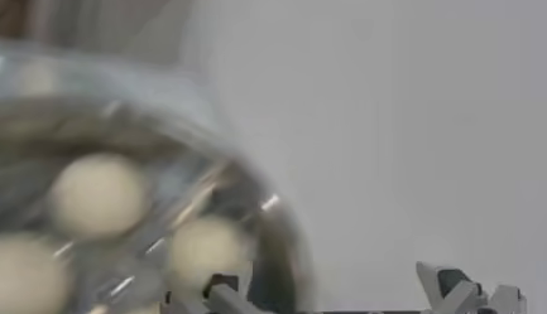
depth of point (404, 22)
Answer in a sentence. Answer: Its depth is about 0.485m.
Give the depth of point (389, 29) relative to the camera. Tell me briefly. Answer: 0.504m.
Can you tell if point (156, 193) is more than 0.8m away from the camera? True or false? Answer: false
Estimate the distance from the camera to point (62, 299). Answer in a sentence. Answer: It's roughly 0.302m from the lens.
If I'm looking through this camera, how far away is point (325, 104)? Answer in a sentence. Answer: It's about 0.594m away.
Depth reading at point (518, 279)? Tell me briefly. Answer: Around 0.375m.
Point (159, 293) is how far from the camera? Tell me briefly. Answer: Roughly 0.357m.
